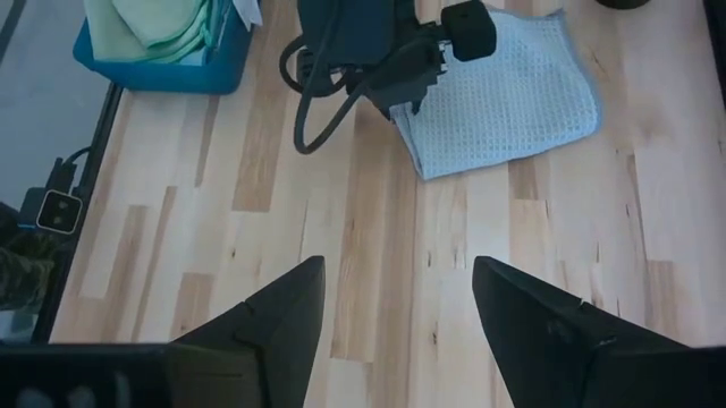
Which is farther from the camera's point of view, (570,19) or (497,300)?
(570,19)

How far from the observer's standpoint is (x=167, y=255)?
0.417m

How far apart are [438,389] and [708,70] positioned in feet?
1.496

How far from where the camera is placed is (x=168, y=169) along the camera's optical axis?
0.447 meters

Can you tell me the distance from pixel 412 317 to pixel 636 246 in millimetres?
236

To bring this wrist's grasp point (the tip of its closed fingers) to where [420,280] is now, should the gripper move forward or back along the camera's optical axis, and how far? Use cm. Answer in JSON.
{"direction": "forward", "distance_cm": 27.0}

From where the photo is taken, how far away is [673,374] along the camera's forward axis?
4.5 centimetres

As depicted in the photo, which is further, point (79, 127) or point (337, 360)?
point (79, 127)

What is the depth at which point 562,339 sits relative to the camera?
0.066m

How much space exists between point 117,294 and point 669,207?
1.962 ft

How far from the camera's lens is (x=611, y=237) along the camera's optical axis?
1.213 feet

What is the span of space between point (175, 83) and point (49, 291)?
0.283 m

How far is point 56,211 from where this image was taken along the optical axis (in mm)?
404

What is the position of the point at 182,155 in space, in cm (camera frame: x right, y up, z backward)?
(-22.3, 6.2, -45.1)

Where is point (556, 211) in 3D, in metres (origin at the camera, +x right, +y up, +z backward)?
(0.202, -0.005, -0.383)

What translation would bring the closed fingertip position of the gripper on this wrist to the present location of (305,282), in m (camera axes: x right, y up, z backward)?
(-0.024, 0.001, 0.025)

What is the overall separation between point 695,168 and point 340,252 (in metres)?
0.381

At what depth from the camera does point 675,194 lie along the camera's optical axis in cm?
37.4

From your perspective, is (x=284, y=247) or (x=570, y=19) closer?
(x=284, y=247)

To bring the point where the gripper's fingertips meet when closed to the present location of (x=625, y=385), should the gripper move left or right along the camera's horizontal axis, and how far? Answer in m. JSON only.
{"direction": "right", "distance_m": 0.027}

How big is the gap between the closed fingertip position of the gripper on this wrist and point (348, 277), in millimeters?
286

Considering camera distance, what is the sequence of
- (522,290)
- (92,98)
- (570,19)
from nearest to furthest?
1. (522,290)
2. (570,19)
3. (92,98)

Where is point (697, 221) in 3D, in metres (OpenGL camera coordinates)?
(0.334, -0.015, -0.365)

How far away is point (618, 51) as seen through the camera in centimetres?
42.7

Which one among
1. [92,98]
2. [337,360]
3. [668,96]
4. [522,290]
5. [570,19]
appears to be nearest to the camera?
[522,290]

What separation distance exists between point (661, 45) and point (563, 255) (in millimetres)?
281

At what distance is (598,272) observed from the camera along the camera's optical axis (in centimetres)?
36.2
